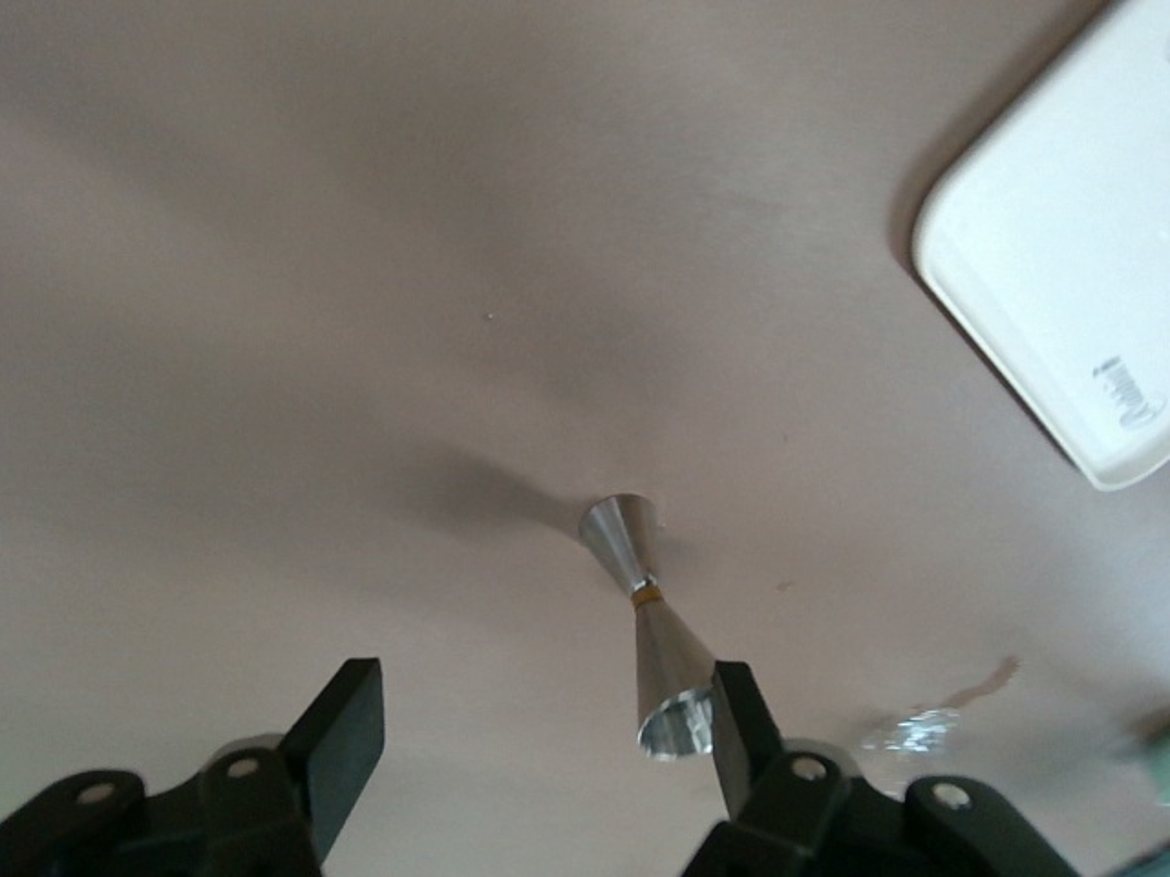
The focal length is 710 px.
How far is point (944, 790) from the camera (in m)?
0.102
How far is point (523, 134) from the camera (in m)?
0.235
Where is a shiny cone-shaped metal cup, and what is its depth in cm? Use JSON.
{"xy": [677, 665], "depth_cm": 28.2}
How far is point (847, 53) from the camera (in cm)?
24.9
